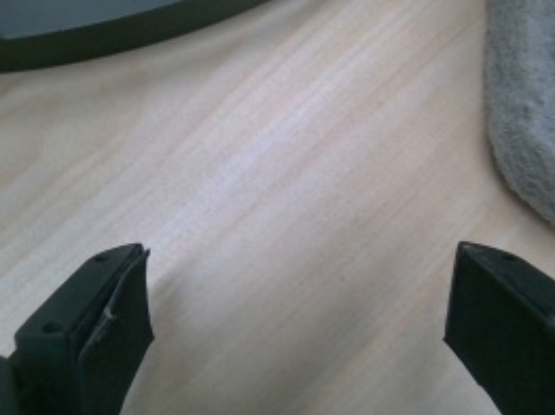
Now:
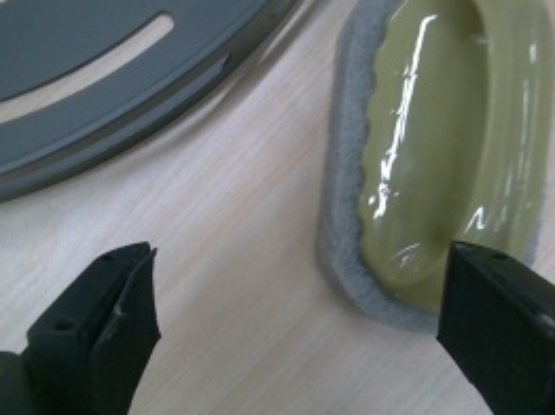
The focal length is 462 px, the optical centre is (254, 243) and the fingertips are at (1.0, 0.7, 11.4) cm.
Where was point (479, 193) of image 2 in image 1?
out of view
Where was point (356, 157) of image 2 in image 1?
out of view
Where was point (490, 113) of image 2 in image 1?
out of view
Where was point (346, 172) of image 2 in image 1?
[540, 15]
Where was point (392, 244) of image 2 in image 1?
out of view
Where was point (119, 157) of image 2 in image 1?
[228, 24]
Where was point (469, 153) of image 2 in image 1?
out of view
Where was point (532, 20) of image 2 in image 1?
out of view
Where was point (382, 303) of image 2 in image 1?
out of view
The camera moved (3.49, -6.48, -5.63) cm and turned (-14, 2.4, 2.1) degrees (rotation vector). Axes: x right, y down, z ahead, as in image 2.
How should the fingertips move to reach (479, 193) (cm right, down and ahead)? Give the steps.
Same point in image 1: out of view, so can't triangulate
Depth ≈ 13.7 cm
Right of the camera = (x − centre x) × depth / focal length = (479 − 254) × 13.7 / 462 = 6.7 cm
Down from the camera = (y − centre y) × depth / focal length = (193 − 243) × 13.7 / 462 = -1.5 cm
From the fingertips = (right, down, depth) − fingertips = (6.7, -1.5, 13.7) − (1.0, 0.7, 11.4) = (5.7, -2.2, 2.3) cm
Between the fingers? no
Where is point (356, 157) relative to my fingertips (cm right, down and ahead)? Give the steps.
Same point in image 1: out of view, so can't triangulate
Depth ≈ 15.9 cm
Right of the camera = (x − centre x) × depth / focal length = (356 − 254) × 15.9 / 462 = 3.5 cm
Down from the camera = (y − centre y) × depth / focal length = (157 − 243) × 15.9 / 462 = -3.0 cm
From the fingertips = (right, down, depth) − fingertips = (3.5, -3.0, 15.9) − (1.0, 0.7, 11.4) = (2.5, -3.7, 4.5) cm
Between the fingers? no
